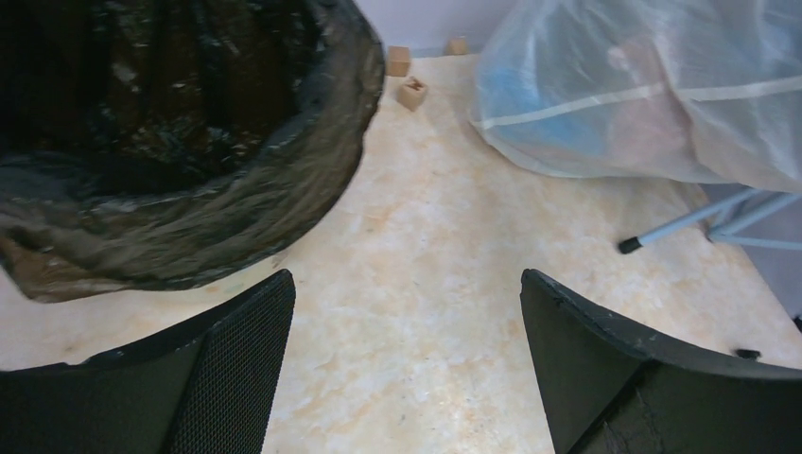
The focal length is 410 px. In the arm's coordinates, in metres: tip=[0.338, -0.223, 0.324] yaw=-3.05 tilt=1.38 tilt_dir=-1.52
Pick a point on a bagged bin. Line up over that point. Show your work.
Bagged bin: at (187, 108)
Spot straight below the gripper: (337, 388)
Error right in the picture ~ -0.169 m
Error up in the picture ~ 0.225 m
Picture right, in the arm's axes = (cos(yaw), sin(yaw)) = (cos(-3.05), sin(-3.05)) = (-0.996, -0.091)
Picture up, in the arm's axes = (-sin(yaw), cos(yaw)) = (0.091, -0.996)
Move = error right * picture right + error up * picture up = -0.169 * (-0.996, -0.091) + 0.225 * (0.091, -0.996) = (0.189, -0.209) m
Target = tip + move = (0.338, -0.223) + (0.189, -0.209) = (0.527, -0.432) m
Distance to move = sqrt(0.189**2 + (-0.209)**2) = 0.282 m
Lined up before moving (within 0.02 m)? 0.282 >= 0.02, so no
